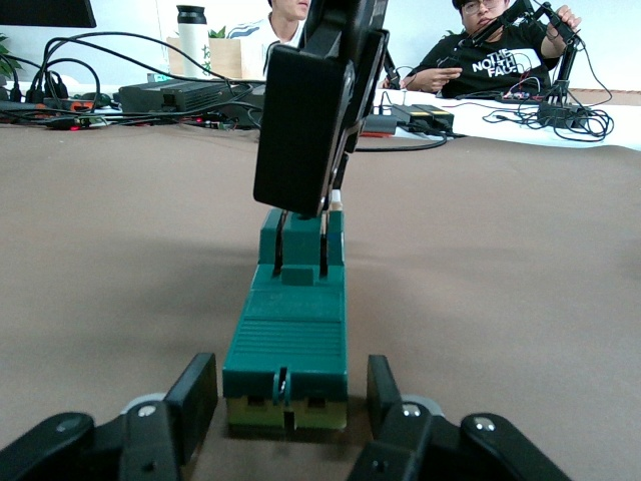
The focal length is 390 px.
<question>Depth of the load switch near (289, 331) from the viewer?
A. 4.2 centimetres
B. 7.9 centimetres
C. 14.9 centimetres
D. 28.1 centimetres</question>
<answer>C.</answer>
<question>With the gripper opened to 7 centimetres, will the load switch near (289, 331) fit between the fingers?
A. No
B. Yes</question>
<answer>B.</answer>
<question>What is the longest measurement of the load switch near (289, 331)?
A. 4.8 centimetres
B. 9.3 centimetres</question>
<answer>B.</answer>
